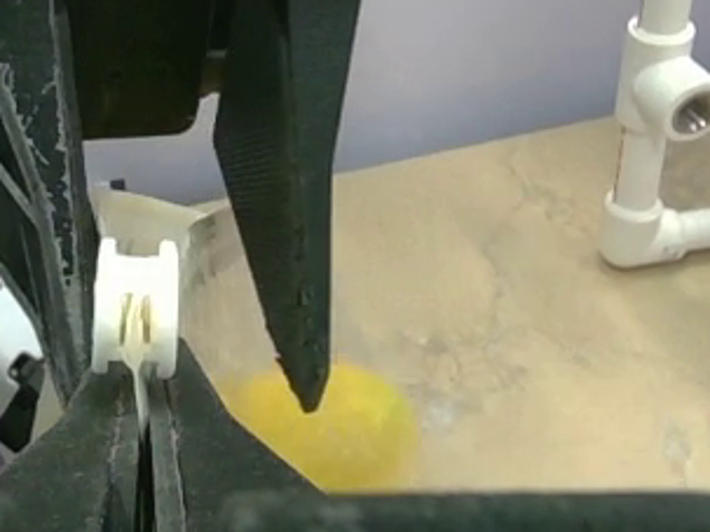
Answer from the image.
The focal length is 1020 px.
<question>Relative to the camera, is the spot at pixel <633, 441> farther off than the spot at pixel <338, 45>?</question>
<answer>Yes.</answer>
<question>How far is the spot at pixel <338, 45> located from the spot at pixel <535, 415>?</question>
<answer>Approx. 45.9 cm.</answer>
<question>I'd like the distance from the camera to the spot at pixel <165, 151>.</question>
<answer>Approx. 75.2 cm.</answer>
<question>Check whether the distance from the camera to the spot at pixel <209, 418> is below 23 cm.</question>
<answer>Yes.</answer>
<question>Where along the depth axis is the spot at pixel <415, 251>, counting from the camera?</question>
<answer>Approx. 71.1 cm.</answer>
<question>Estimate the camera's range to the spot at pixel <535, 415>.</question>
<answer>Approx. 61.2 cm.</answer>
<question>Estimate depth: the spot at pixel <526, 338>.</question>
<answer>Approx. 65.4 cm.</answer>
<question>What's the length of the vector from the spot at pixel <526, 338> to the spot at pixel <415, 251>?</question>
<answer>Approx. 9.9 cm.</answer>
